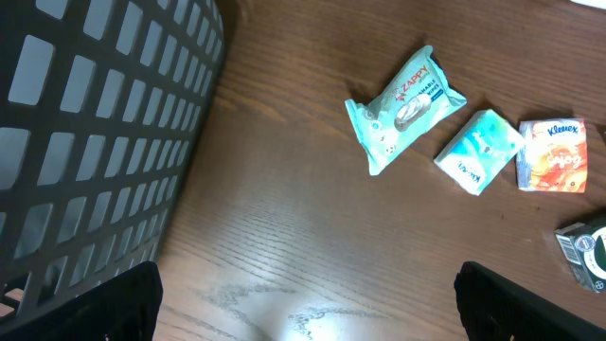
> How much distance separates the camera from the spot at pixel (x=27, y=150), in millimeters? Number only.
126
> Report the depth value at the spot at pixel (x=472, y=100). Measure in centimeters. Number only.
33.0
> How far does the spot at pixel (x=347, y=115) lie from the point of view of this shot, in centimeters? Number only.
34.0
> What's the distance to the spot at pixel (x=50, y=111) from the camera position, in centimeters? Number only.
13.1
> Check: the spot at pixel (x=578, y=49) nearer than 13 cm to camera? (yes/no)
no
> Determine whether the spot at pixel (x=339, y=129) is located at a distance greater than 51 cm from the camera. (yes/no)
no
